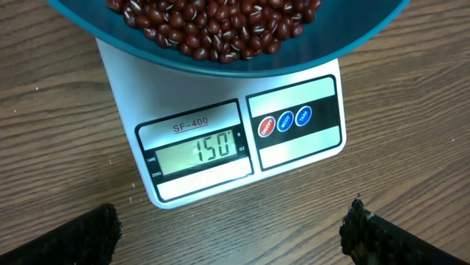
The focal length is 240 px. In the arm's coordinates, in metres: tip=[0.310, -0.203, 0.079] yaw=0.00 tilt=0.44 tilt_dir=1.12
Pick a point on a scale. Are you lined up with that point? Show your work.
Scale: pixel (242, 144)
Where the gripper would land: (212, 175)
Gap right in the picture ≈ 0.020 m
Gap up in the picture ≈ 0.022 m
Picture right, in the arm's axes = (cos(yaw), sin(yaw)) = (cos(0.00), sin(0.00)) = (1.000, 0.000)
Picture up, in the arm's axes = (-sin(yaw), cos(yaw)) = (0.000, 1.000)
Move = gap right × picture right + gap up × picture up = 0.020 × (1.000, 0.000) + 0.022 × (0.000, 1.000) = (0.020, 0.022) m
Goal = tip + move = (0.310, -0.203) + (0.020, 0.022) = (0.330, -0.181) m
Length of the move = √(0.020² + 0.022²) = 0.030 m
Lined up (within 0.02 m)? 0.030 ≥ 0.02, so no
